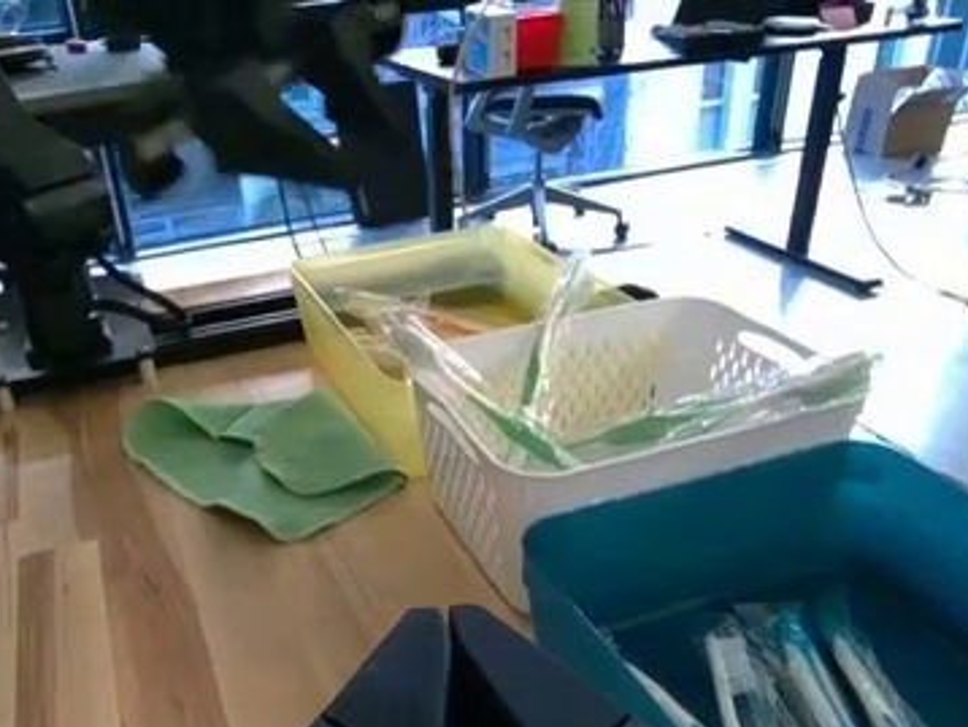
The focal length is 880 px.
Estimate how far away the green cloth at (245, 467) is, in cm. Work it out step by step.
True size: about 15.0 cm
Endpoints: (153, 471), (391, 463)
Size in pixels = sqrt((391 - 153)^2 + (471 - 463)^2) = 238 px
Depth = focal length * true size / size in pixels = 880 * 15.0 / 238 = 55.5 cm
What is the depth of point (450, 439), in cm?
43.0
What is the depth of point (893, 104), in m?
3.88
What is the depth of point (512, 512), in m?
0.38
